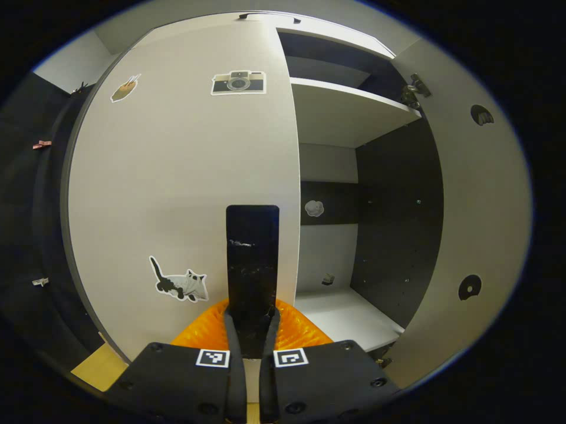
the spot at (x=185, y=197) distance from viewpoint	5.3 inches.
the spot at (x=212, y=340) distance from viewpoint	2.8 inches.
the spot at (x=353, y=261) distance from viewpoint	19.6 inches.
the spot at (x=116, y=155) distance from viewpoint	4.7 inches.
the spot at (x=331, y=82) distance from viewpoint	14.0 inches.
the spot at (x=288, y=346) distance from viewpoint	2.8 inches.
